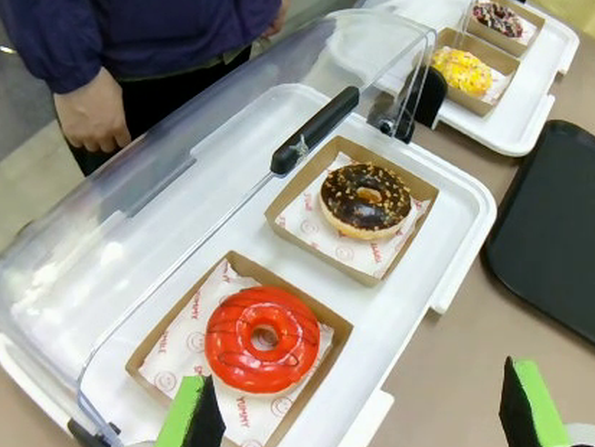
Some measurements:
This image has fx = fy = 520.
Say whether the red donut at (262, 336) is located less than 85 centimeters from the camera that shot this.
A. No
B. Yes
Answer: B. Yes
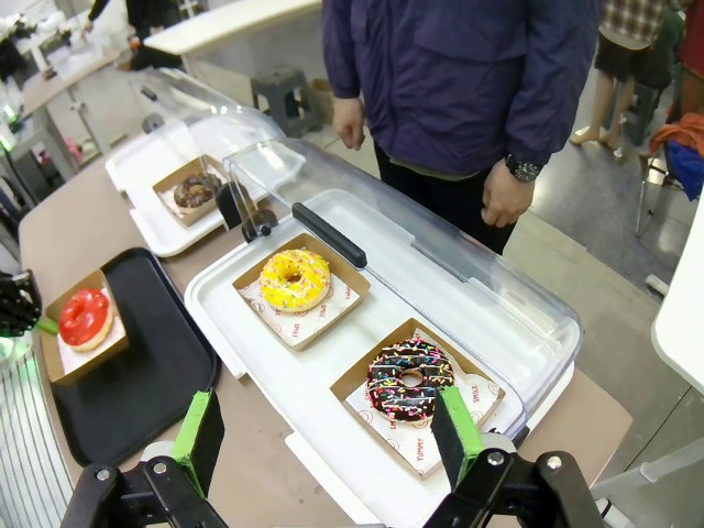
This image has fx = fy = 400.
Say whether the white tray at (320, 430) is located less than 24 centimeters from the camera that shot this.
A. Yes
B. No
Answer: B. No
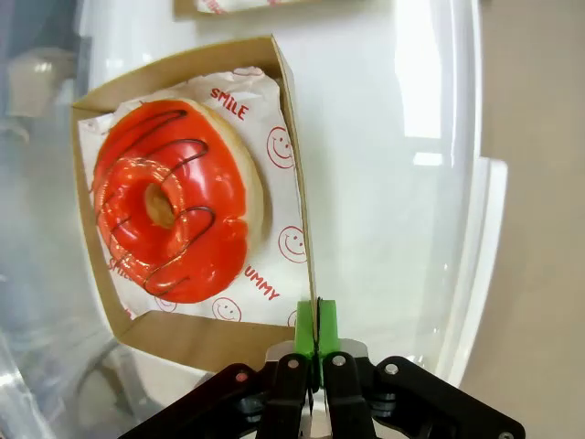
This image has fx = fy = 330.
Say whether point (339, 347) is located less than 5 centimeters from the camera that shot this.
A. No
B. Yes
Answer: A. No
